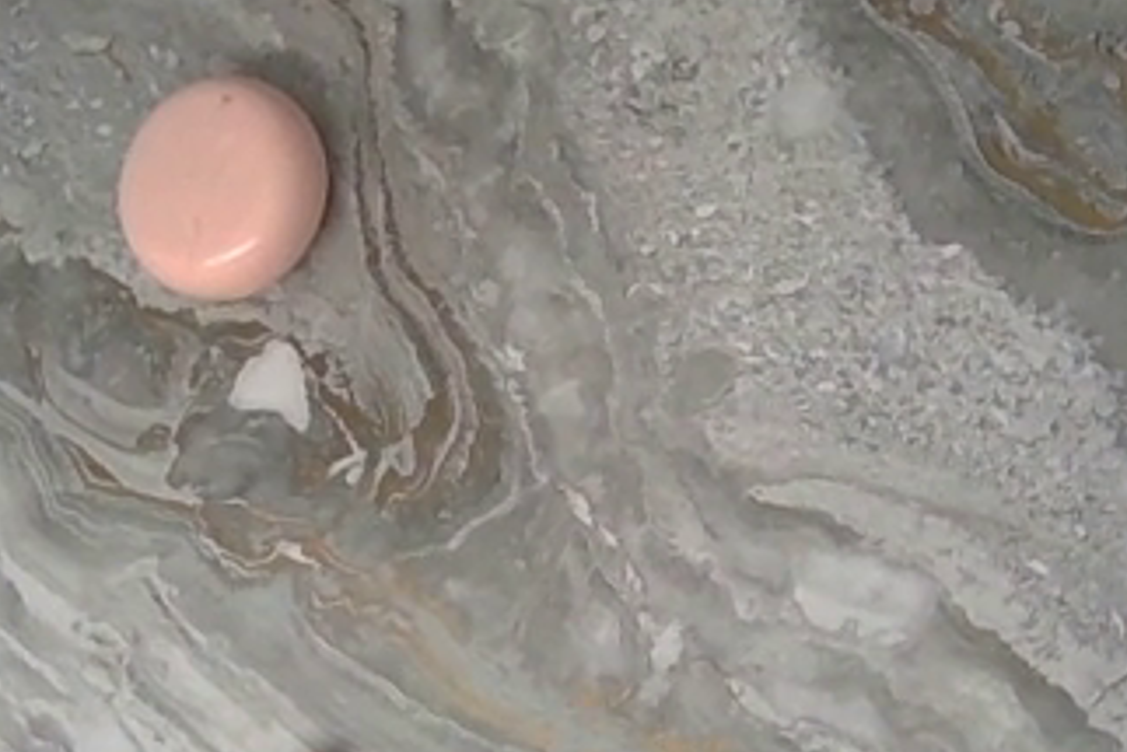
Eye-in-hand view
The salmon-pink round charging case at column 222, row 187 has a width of 0.05 m.
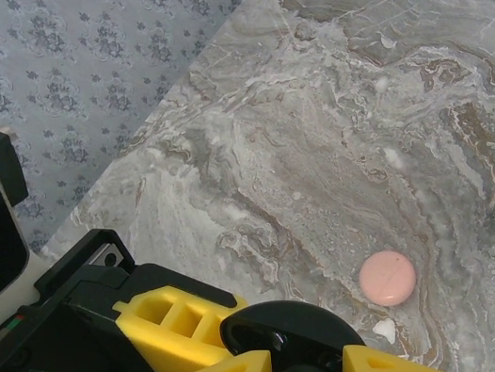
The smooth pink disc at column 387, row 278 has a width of 0.05 m.
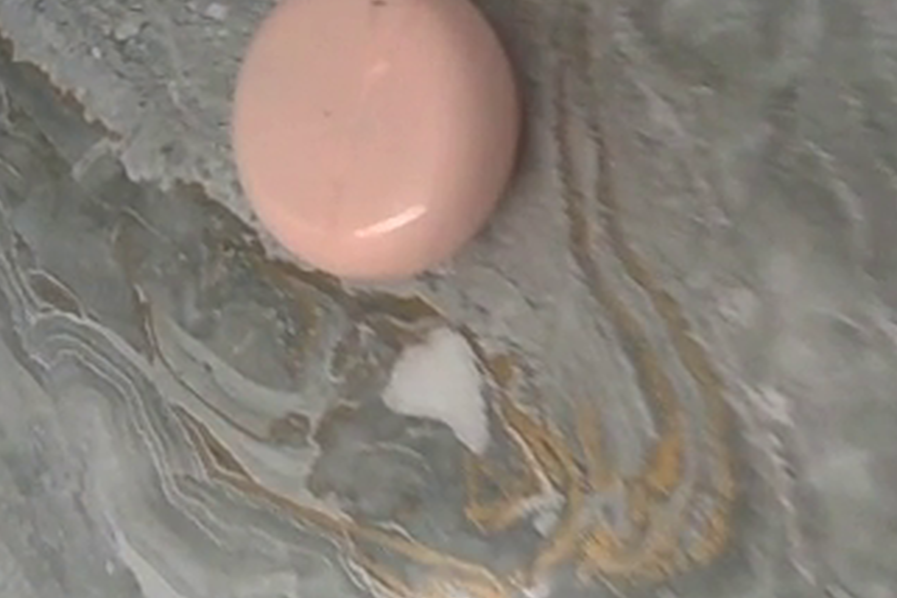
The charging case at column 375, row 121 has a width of 0.05 m.
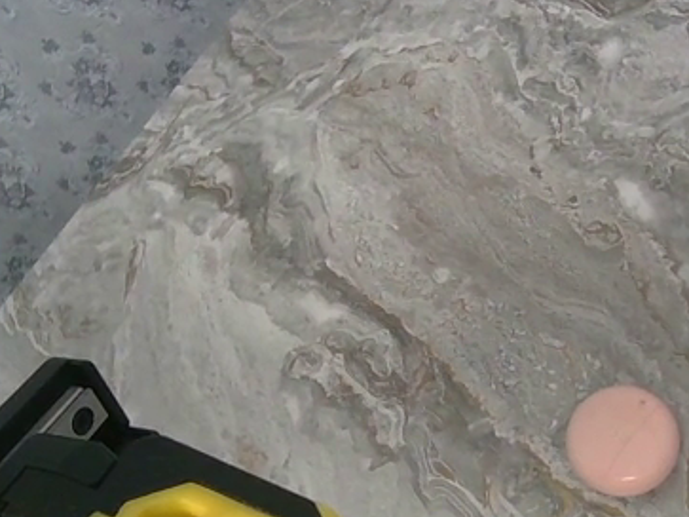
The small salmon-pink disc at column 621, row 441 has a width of 0.05 m.
